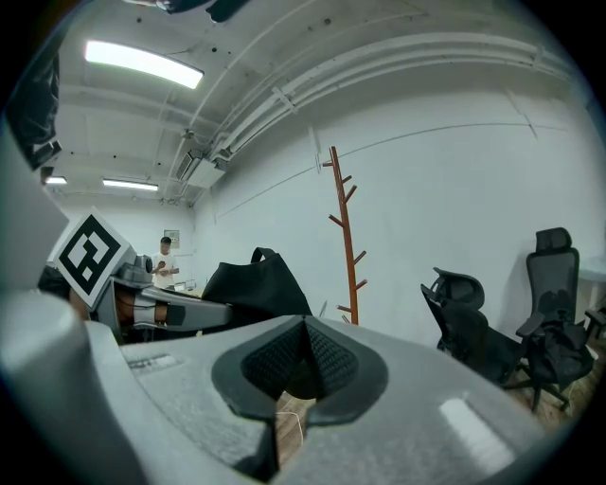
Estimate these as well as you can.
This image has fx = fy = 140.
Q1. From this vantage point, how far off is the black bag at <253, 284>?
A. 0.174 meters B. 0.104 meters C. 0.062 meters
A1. A

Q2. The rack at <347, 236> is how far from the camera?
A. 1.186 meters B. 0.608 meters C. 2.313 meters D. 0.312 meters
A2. B

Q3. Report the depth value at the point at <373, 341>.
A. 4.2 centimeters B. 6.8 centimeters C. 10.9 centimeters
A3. B

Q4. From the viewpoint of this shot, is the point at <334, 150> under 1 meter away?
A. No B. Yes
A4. B

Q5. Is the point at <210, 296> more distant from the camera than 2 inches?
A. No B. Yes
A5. B

